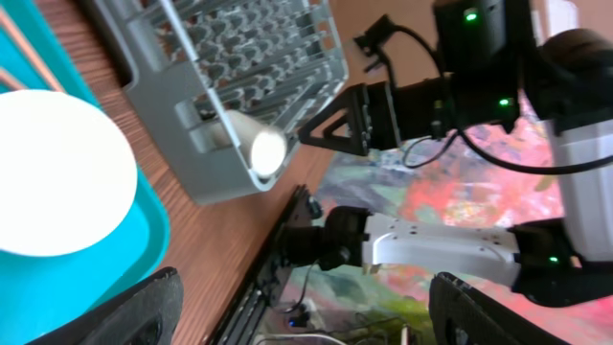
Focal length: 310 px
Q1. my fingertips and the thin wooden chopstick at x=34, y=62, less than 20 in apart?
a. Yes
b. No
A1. a.

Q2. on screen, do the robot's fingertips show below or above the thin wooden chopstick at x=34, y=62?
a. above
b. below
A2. b.

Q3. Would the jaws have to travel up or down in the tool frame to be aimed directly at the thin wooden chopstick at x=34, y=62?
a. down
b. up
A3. b.

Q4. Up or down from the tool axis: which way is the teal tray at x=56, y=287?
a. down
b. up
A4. a.

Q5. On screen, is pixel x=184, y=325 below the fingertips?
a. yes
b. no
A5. a.

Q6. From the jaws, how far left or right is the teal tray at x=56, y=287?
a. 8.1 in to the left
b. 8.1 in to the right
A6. a.

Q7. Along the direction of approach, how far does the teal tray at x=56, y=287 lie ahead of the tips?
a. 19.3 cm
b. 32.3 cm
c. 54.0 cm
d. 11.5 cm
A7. d.

